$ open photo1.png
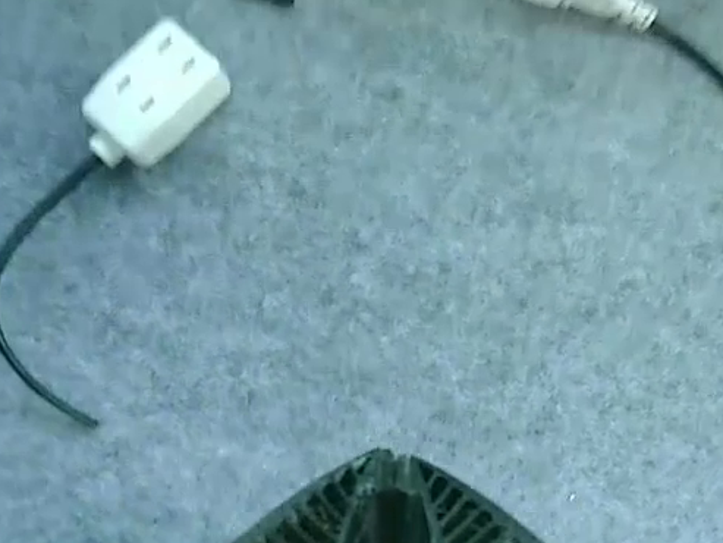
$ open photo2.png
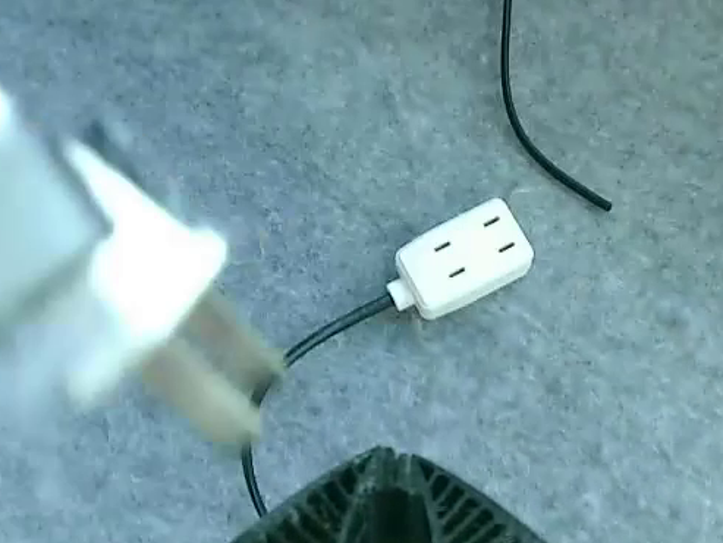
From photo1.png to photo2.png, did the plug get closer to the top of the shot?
no
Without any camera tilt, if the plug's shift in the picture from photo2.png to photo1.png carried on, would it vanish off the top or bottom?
top
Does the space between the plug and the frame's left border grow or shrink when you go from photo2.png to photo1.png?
shrink
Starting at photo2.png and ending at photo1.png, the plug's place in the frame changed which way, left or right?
left
